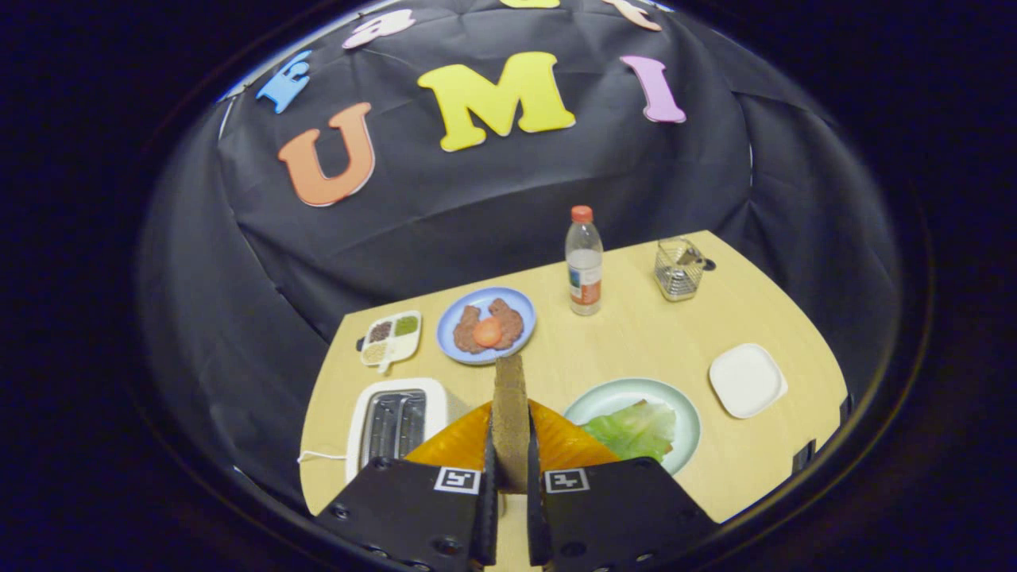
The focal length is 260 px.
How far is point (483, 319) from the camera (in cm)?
52.6
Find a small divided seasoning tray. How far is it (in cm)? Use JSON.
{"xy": [393, 332], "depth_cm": 53.7}
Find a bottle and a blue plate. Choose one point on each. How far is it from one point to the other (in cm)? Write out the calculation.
Bottle: at (584, 249), depth ≈ 39.6 cm
Blue plate: at (478, 299), depth ≈ 57.0 cm
Difference in the image plane ≈ 21.6 cm
Depth difference = 57.0 − 39.6 = 17.4 cm
Distance = √(difference in the image plane² + depth difference²) = √(21.6² + 17.4²) = 27.7 cm
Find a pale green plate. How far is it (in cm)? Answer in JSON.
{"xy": [612, 396], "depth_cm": 32.8}
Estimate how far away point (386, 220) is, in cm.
60.9
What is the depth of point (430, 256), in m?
0.70
